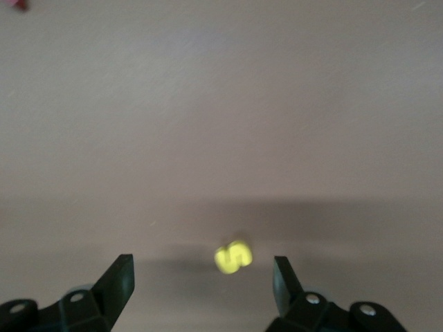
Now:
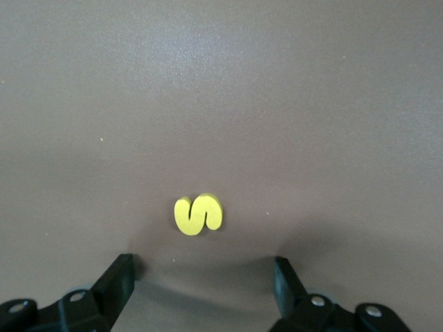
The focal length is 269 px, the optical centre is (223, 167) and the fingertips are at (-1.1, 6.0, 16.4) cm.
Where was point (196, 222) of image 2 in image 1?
[233, 263]
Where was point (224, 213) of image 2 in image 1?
[253, 252]
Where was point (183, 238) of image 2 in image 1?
[223, 276]
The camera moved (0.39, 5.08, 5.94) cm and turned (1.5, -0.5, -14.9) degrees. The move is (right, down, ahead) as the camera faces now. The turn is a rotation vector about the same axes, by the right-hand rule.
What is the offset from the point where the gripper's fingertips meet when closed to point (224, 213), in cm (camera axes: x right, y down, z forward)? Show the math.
Match in image 1: (253, 252)
Lens distortion: small
With the camera's turn undone = (253, 252) rotated by (-1.5, 0.5, 14.9) degrees = (232, 265)
Disparity in y = 265 - 213 = 52 px
Pixels from centre = 265 - 167 = 98 px
Depth = (focal length * move down - pixels from centre * move ahead) / disparity = (269 * 5.08 - 98 * 5.94) / 52 = (1366.52 - 582.12) / 52 = 784.4 / 52 = 15.1 cm
Right of the camera = (x - centre x) * depth / focal length = (224 - 223) * 15.1 / 269 = 0.1 cm
Down from the camera = (y - centre y) * depth / focal length = (213 - 167) * 15.1 / 269 = 2.6 cm
Offset = (right, down, depth) - fingertips = (0.1, 2.6, 15.1) - (-1.1, 6.0, 16.4) = (1.2, -3.4, -1.3) cm
If I closed now, would that point be between the fingertips? no
